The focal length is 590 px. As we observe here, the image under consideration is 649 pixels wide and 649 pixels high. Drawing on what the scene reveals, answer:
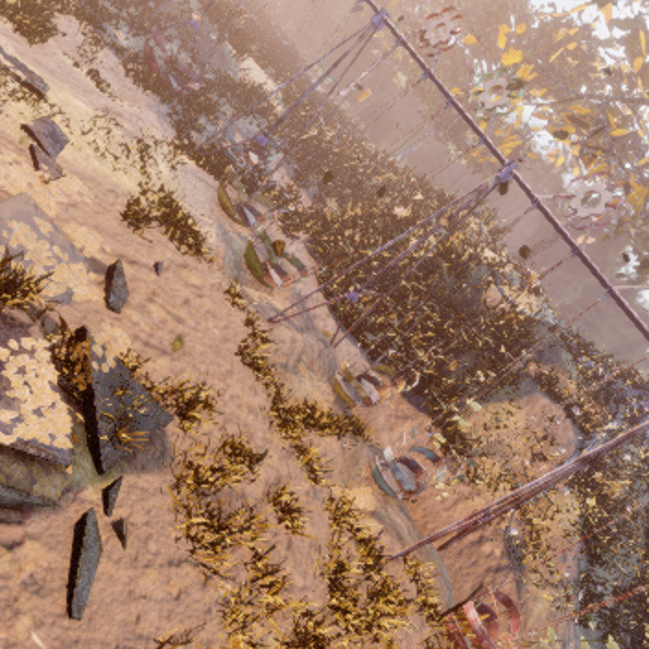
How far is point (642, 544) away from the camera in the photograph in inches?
808

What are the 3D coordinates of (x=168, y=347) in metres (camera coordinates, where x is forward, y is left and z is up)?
(9.76, 2.61, -0.42)

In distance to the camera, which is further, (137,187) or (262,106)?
(262,106)

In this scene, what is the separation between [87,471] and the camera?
6667 millimetres

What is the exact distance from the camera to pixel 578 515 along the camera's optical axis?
17.4 m

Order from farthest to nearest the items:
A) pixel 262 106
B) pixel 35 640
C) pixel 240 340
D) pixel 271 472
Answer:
pixel 262 106, pixel 240 340, pixel 271 472, pixel 35 640

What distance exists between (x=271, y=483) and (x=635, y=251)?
159ft

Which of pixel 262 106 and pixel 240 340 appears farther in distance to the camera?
pixel 262 106

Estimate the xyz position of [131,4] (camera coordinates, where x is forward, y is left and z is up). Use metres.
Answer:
(21.69, 6.83, 11.12)

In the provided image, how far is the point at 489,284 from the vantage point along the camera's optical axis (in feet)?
69.9

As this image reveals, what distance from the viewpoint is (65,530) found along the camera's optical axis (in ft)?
19.4

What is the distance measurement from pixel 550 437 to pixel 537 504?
268 centimetres

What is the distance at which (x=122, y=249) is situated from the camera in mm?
10625

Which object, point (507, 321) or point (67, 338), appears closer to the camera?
point (67, 338)

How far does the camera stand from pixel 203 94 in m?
22.1

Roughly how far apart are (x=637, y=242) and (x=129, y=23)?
132ft

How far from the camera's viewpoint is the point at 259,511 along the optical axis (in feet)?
28.9

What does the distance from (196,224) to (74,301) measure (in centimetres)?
545

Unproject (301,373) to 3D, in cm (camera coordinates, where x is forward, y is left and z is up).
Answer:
(1436, 58, -125)

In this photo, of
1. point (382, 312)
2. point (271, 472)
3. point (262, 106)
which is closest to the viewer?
point (271, 472)

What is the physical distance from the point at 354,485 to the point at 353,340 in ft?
20.3

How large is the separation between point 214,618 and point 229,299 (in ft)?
23.8

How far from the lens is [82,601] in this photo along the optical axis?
5.49 metres
